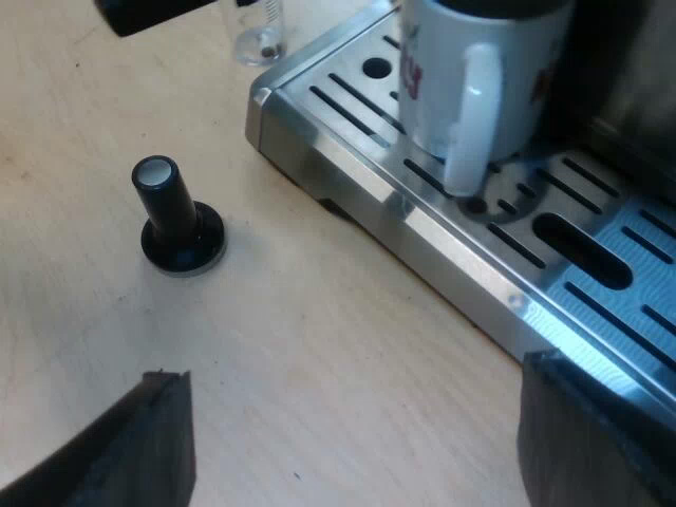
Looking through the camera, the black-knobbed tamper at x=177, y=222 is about 37.1 cm away.
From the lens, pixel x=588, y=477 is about 8.9 cm away.
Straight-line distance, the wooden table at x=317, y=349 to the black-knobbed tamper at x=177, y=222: 10.8 cm.
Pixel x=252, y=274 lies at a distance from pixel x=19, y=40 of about 29.0 cm.
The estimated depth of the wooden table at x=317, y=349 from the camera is 36.5 cm.
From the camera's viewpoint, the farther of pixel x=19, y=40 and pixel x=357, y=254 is pixel x=19, y=40.
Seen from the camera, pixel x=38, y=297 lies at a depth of 38.6 cm.
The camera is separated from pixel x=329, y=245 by 40.1 cm.
